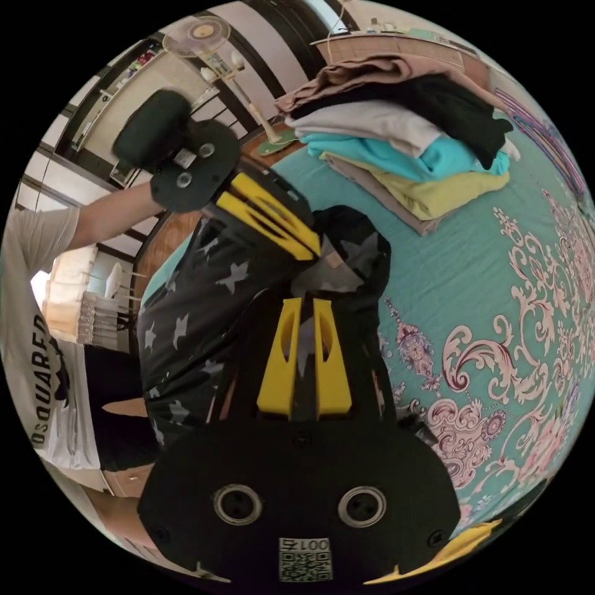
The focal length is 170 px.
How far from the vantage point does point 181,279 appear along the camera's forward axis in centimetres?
42.3

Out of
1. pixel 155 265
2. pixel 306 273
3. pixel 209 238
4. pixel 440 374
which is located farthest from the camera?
pixel 155 265

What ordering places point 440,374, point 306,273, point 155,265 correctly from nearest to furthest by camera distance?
1. point 440,374
2. point 306,273
3. point 155,265

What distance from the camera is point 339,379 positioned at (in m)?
0.067

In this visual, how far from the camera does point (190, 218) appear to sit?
1.785 meters

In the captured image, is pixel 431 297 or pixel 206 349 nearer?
pixel 431 297

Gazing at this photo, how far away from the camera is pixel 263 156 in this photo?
1.471 metres

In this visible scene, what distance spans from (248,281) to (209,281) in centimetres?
12.0

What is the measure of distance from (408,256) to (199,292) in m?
0.438

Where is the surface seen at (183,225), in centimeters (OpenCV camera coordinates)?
(-152.2, -99.8, 184.0)

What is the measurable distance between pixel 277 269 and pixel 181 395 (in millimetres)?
376

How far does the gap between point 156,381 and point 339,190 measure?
66.4 centimetres

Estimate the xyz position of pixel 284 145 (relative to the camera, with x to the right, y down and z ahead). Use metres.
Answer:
(-0.150, -1.563, 1.316)

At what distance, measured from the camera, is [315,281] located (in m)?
0.281

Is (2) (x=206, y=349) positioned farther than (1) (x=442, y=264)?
Yes

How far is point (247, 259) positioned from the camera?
33.4 centimetres

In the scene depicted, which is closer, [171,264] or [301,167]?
[301,167]

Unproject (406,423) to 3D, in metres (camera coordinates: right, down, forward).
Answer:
(0.146, 0.165, 0.176)

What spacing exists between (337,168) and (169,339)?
593 millimetres

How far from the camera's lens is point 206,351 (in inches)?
12.46

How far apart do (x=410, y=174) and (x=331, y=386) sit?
0.233 metres

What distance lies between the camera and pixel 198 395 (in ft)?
1.021

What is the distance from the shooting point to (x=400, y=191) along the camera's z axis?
20.9 cm
